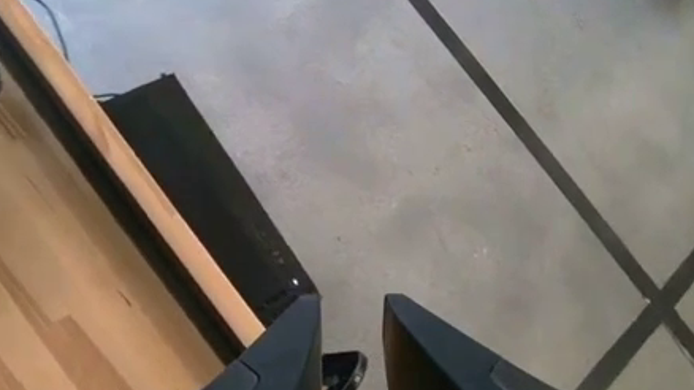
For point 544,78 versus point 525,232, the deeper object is point 544,78.
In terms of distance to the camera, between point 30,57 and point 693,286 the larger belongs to point 693,286.
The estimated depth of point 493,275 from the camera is one hundred sixty-five centimetres.
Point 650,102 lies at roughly two hundred twenty-four centimetres from the camera.
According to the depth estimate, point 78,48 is one hundred forty-three centimetres from the camera.
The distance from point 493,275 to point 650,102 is one hundred sixteen centimetres.
